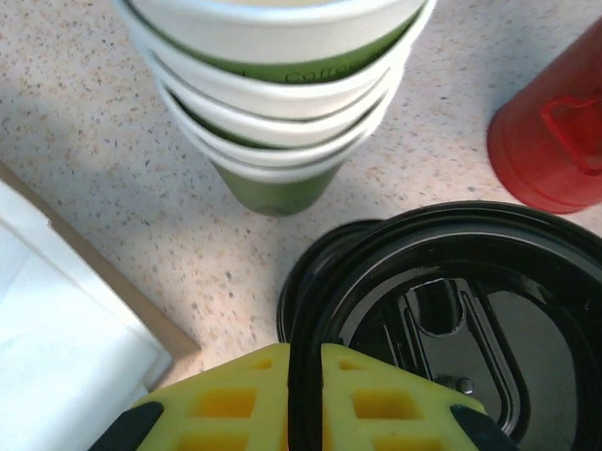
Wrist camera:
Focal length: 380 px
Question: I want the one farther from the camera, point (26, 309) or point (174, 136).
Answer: point (174, 136)

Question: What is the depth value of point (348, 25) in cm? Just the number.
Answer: 7.4

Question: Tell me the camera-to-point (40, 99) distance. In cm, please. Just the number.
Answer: 25.1

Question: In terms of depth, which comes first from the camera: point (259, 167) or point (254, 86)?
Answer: point (254, 86)

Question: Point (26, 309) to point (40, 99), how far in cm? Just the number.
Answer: 14.4

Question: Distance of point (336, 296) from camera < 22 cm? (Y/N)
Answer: Y

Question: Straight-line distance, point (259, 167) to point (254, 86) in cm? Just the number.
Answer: 4.9

